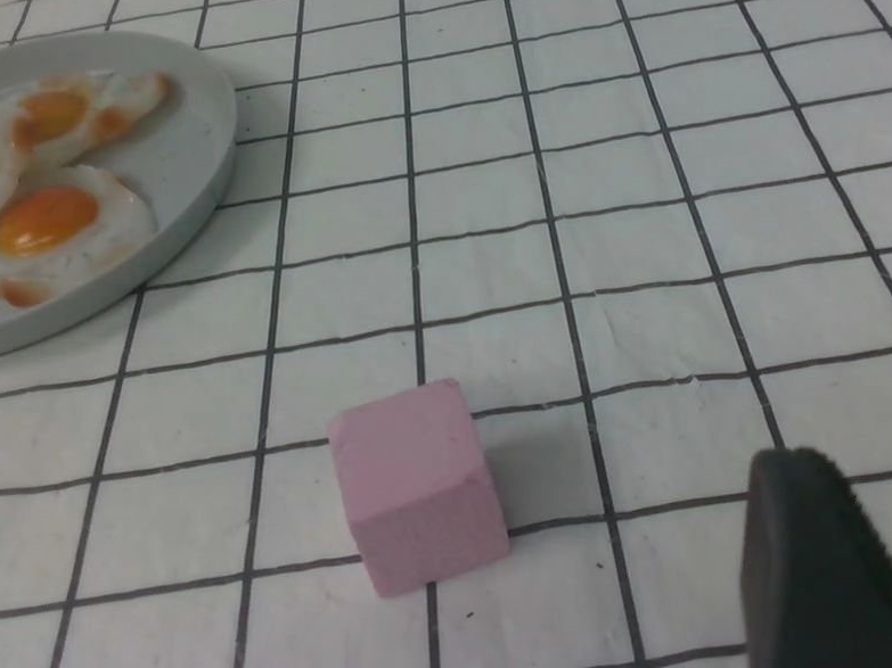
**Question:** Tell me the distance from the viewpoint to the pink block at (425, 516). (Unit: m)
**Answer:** Looks like 0.243 meters.

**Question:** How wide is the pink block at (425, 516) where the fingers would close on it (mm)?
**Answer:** That'd be about 34 millimeters.

